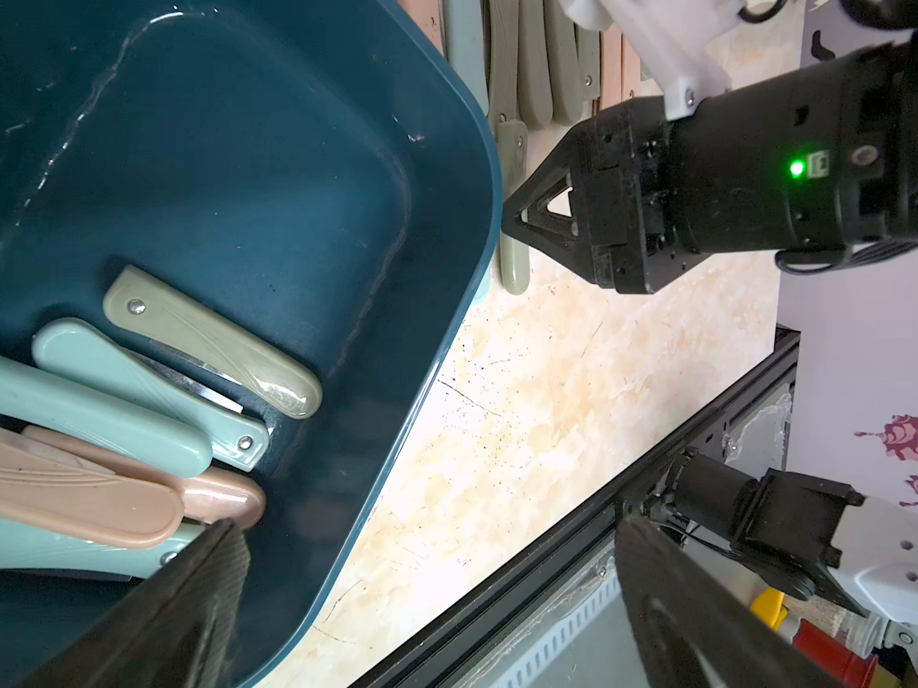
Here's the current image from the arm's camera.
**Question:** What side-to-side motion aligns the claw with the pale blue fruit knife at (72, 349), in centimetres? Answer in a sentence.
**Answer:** In the left-right direction, the pale blue fruit knife at (72, 349) is displaced from the claw by 12.9cm to the left.

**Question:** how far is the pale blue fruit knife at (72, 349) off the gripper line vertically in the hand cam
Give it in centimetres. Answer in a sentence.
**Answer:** For the arm to point straight at the pale blue fruit knife at (72, 349), its up/down shift in the gripper's own frame is 1.5cm up.

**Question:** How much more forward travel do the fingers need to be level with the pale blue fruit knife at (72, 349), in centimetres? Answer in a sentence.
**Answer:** For the fingertips to be even with the pale blue fruit knife at (72, 349), the arm must advance 6.3cm.

